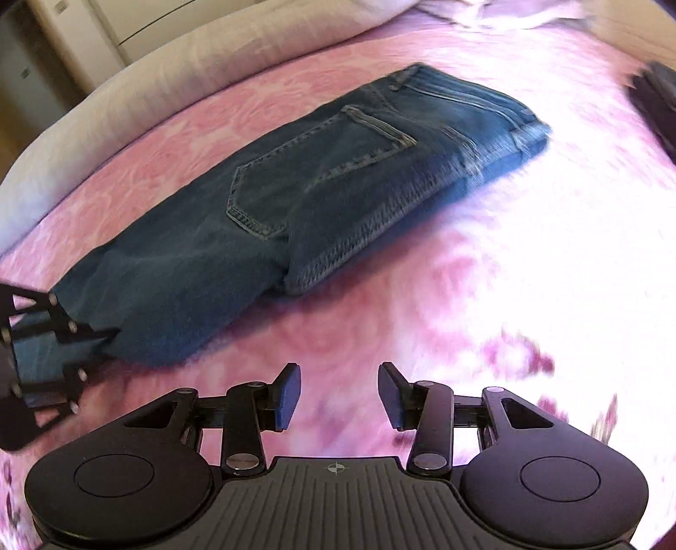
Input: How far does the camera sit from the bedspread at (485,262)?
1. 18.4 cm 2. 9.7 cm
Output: 1. 18.4 cm
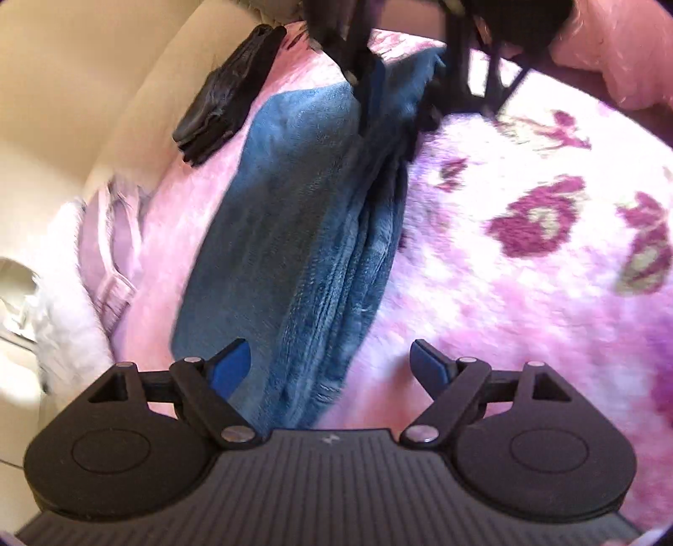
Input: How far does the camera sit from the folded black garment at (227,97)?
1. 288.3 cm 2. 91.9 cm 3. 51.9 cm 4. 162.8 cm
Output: 3. 51.9 cm
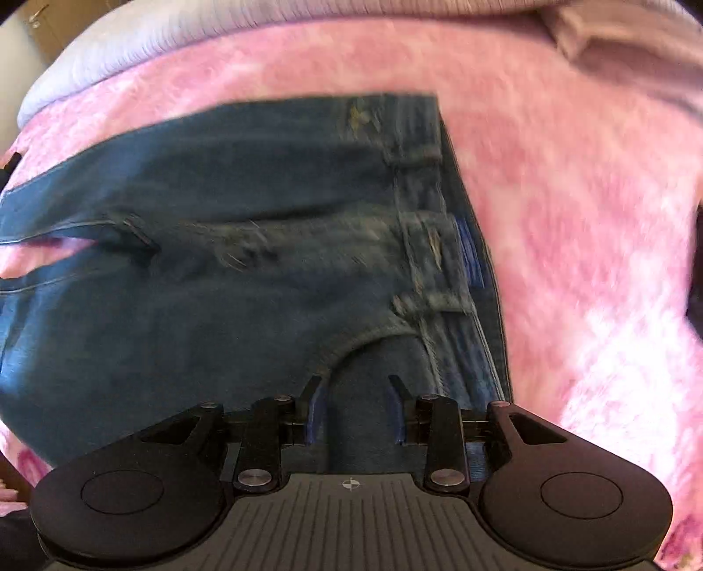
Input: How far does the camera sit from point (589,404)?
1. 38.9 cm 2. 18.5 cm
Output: 2. 18.5 cm
